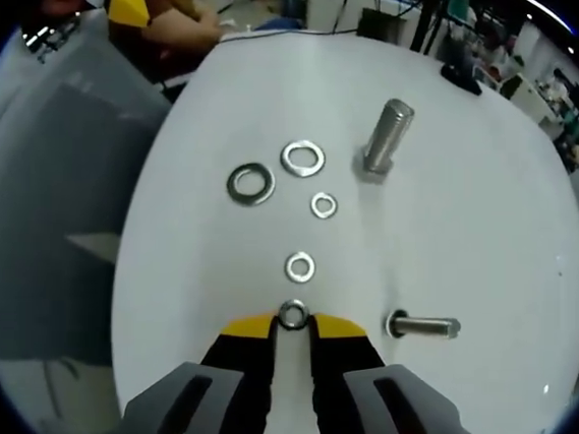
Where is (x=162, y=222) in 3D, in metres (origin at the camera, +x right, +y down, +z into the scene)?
(-0.098, 0.003, 0.147)

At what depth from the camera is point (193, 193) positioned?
0.156 m

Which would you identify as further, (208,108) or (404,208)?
(208,108)

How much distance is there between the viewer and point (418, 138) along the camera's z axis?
183mm

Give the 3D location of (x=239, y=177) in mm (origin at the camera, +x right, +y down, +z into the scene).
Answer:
(-38, -31, 161)

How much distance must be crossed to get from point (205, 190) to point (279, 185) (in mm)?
58

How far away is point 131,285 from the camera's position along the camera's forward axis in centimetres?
12.6

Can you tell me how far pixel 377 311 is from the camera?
12.1 centimetres

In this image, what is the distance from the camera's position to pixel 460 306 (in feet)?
0.388

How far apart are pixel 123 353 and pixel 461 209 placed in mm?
309

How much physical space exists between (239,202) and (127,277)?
109 mm

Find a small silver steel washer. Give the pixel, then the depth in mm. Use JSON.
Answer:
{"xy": [293, 314], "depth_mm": 122}

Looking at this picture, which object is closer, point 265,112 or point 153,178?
point 153,178

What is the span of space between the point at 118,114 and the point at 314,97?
220mm

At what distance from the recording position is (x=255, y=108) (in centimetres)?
19.5

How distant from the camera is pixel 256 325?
0.091 metres

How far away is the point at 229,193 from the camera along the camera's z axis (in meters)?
0.155

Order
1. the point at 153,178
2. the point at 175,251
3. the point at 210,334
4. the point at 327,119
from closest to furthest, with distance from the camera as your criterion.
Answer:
the point at 210,334, the point at 175,251, the point at 153,178, the point at 327,119
